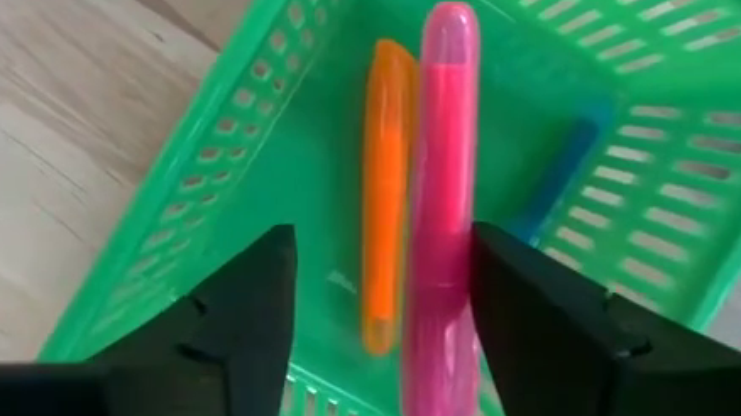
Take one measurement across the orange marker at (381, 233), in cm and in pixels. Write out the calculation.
True span ≈ 8.9 cm
Opposite edges: (373, 353), (395, 41)
Span in pixels = √((395 - 373)² + (353 - 41)²) = 313 px
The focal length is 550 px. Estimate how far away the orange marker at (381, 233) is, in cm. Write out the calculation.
Distance = focal length × true span / span in pixels = 550 × 8.9 / 313 = 15.6 cm
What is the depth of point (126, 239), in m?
0.102
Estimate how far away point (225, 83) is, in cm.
10.0
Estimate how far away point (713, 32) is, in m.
0.127
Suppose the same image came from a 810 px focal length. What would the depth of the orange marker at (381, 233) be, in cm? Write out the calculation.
Distance = focal length × true span / span in pixels = 810 × 8.9 / 313 = 23.0 cm
